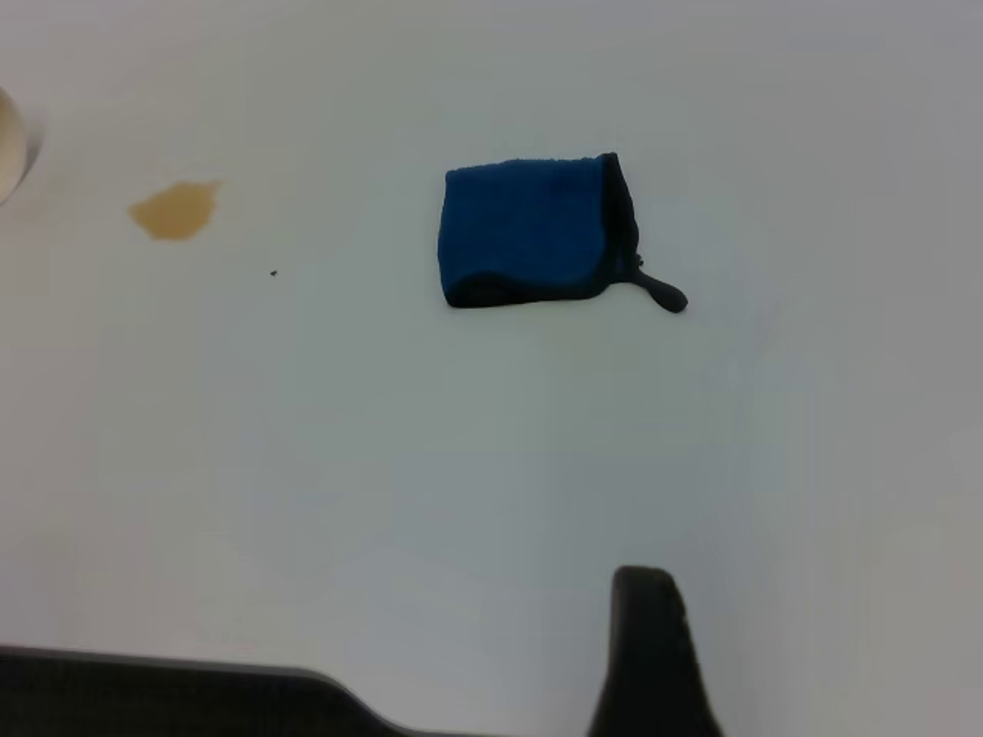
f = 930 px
If the rag and the stain were packed into a tray keeping their left-to-right order from the photo, which end would the rag go in, right or left?

Right.

If the rag were nudged slightly to the left from the camera's view, would the rag and the stain end up further apart or closer together?

Closer together.

